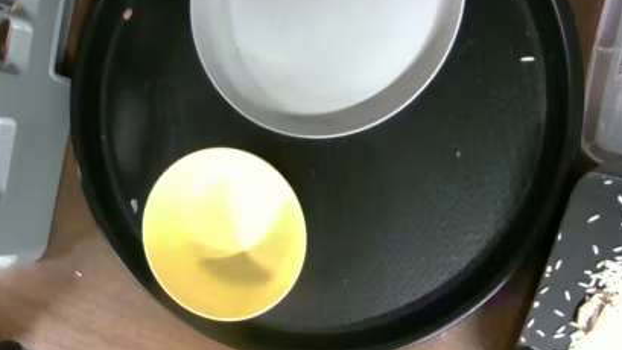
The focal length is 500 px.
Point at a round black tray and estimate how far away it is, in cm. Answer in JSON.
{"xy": [429, 190], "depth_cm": 34.7}
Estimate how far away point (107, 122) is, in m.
0.415
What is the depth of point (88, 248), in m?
0.433
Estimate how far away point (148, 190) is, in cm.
40.9
